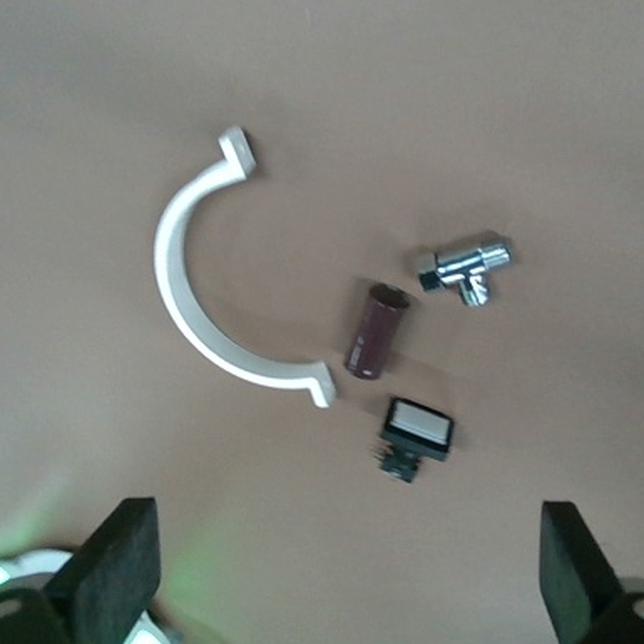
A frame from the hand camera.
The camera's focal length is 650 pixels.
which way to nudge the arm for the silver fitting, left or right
Should be right.
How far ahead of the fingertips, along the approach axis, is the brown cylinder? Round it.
Approx. 27 cm.
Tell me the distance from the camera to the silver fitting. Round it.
The silver fitting sits about 41 cm away.
